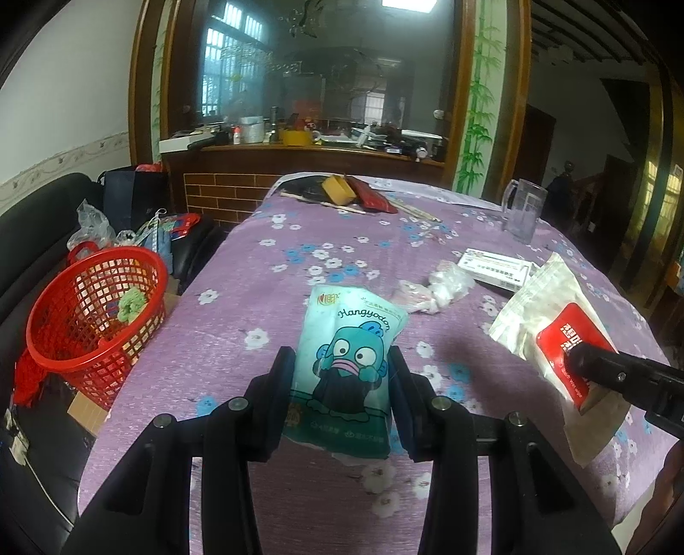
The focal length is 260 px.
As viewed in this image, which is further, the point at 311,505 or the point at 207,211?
the point at 207,211

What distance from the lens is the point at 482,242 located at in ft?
1.578

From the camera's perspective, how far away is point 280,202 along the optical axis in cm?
51.3

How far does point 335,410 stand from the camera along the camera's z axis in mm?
91

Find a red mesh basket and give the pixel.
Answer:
(94, 308)

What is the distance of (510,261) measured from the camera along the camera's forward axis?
1.066ft

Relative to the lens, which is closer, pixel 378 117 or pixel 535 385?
pixel 535 385

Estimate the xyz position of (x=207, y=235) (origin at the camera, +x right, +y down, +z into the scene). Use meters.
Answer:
(-0.524, -0.198, 0.933)

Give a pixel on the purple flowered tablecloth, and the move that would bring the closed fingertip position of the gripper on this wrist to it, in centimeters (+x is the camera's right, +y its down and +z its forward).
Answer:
(257, 265), offset (-10.6, -6.1, 19.5)

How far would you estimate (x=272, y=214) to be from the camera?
44.4 cm

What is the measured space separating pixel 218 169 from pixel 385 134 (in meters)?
0.669

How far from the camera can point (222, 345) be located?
0.216 meters

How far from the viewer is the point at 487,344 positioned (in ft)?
0.816

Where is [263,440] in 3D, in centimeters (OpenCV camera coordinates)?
(-2.3, 4.7, 6.7)

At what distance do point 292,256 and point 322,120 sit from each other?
831 mm

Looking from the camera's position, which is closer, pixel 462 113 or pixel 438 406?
pixel 438 406

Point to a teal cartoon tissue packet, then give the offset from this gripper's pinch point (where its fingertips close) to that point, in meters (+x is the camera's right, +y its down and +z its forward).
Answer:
(351, 342), offset (0.005, -0.012, -0.026)

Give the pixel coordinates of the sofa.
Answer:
(46, 217)

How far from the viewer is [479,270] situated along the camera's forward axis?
339mm

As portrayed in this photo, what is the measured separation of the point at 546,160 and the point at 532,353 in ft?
16.982

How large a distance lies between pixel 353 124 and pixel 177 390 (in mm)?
1054
